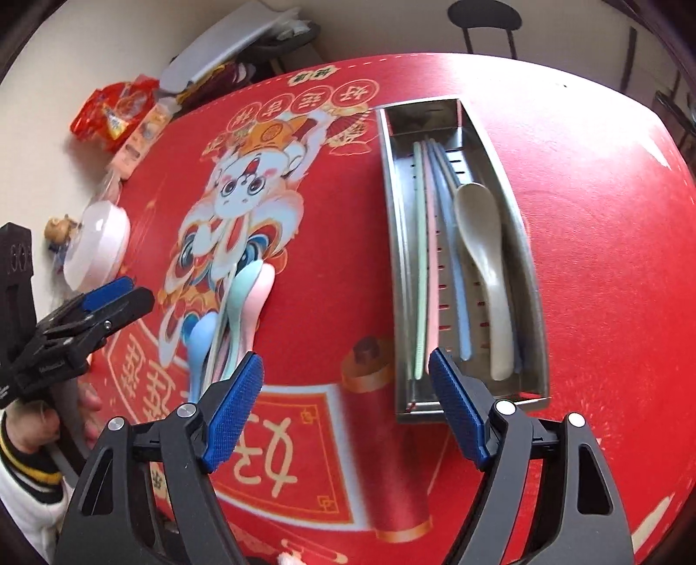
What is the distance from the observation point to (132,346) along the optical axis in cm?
31.2

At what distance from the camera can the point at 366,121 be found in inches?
11.28

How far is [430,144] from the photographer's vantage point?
0.787 feet

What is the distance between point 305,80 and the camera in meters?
0.381

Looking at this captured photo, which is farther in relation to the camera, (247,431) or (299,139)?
(299,139)

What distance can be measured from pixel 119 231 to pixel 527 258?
1.989ft

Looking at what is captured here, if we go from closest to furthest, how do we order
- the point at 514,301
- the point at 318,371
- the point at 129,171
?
1. the point at 514,301
2. the point at 318,371
3. the point at 129,171

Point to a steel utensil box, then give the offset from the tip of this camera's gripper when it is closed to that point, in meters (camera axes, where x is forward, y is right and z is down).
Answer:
(533, 304), offset (0.008, 0.118, -0.027)

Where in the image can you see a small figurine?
[61,228]

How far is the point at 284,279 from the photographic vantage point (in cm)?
25.0

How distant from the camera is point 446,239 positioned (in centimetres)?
20.8

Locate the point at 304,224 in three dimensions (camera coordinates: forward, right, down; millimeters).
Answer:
(263, -39, -65)

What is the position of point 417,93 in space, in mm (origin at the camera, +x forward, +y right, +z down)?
(280, 99, -262)

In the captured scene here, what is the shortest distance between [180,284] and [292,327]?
0.188 metres

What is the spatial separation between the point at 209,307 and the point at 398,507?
27.1 cm

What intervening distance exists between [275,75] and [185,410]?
117.2 centimetres

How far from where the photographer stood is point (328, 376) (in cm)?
20.7

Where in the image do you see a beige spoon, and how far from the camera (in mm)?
[481,244], 181 mm

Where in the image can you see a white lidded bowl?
(96, 244)

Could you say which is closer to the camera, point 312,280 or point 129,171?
point 312,280

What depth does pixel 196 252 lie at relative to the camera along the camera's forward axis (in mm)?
311
